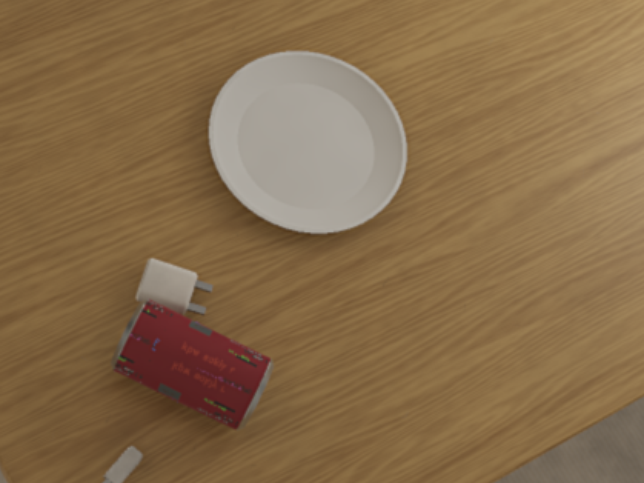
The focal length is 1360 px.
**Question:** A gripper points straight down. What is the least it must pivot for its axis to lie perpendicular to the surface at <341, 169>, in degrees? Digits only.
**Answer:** 0

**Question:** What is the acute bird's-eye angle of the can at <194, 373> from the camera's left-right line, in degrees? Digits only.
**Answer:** 23

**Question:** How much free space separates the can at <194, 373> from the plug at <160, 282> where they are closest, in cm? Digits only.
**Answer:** 1.3

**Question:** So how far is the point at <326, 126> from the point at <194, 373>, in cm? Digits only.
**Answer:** 30.1

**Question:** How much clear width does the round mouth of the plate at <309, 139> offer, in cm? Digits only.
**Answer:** 17.8

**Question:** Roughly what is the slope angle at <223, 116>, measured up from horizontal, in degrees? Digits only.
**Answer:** 25

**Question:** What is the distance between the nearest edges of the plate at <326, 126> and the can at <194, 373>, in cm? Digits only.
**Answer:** 12.8

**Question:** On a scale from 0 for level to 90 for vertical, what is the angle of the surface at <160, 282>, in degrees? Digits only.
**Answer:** 0

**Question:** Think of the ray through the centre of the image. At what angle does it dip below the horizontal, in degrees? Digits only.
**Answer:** 63

